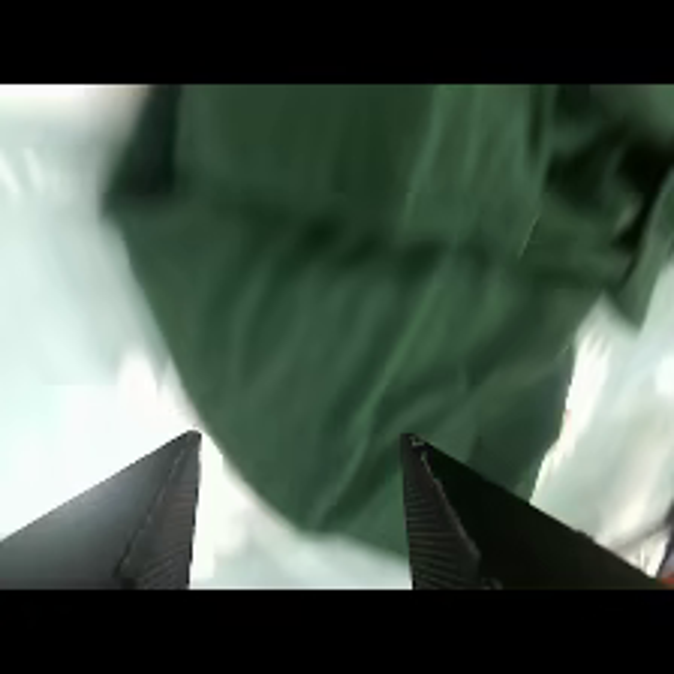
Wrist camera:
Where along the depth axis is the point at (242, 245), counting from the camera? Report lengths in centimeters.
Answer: Somewhere near 24.2 centimeters.
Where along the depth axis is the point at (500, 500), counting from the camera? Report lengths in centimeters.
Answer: Somewhere near 8.4 centimeters.
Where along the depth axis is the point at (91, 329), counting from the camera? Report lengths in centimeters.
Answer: Somewhere near 21.7 centimeters.
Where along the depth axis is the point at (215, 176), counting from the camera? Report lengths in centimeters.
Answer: Somewhere near 22.4 centimeters.
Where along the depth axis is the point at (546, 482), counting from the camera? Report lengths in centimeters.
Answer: Somewhere near 51.4 centimeters.
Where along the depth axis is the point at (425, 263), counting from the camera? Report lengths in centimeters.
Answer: Somewhere near 31.2 centimeters.
